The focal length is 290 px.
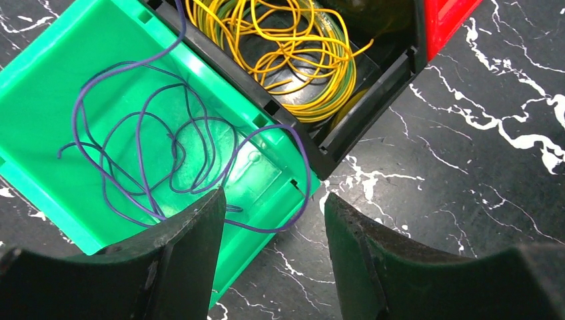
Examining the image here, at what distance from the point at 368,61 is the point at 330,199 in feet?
0.51

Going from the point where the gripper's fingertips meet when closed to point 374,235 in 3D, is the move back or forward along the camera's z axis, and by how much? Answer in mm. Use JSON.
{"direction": "back", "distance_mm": 61}

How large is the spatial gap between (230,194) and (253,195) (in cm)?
1.8

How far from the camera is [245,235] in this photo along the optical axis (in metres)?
0.19

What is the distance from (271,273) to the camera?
0.763 feet

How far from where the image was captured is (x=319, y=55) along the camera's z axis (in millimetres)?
240

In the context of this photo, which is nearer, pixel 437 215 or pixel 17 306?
pixel 17 306

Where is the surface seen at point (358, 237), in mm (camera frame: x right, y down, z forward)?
(25, 23, 89)

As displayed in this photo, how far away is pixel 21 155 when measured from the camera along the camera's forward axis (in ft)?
0.53

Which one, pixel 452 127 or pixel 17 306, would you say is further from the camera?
pixel 452 127

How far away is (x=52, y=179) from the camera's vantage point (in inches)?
6.46

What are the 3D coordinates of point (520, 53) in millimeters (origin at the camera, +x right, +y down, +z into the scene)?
(214, -96, 251)

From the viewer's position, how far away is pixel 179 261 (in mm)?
83

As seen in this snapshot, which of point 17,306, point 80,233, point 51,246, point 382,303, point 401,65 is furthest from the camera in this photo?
point 51,246

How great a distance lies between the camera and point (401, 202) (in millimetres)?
240

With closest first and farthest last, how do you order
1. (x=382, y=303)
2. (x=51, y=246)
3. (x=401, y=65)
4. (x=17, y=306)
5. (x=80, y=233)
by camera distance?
1. (x=17, y=306)
2. (x=382, y=303)
3. (x=80, y=233)
4. (x=401, y=65)
5. (x=51, y=246)

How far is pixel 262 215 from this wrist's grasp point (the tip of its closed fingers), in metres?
0.04

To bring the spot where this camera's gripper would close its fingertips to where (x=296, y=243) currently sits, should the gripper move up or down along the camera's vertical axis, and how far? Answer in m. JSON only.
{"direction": "down", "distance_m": 0.048}

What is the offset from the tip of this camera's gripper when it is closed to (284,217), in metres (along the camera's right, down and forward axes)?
(0.007, 0.020, 0.052)

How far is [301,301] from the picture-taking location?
0.762ft

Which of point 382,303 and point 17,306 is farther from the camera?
point 382,303

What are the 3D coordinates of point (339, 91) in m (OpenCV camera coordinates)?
(0.049, -0.057, 0.228)

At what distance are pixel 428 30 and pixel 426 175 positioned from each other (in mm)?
114

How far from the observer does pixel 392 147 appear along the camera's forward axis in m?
0.24

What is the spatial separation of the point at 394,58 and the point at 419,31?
23 millimetres

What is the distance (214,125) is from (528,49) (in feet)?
0.93

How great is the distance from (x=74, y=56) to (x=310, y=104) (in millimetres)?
159
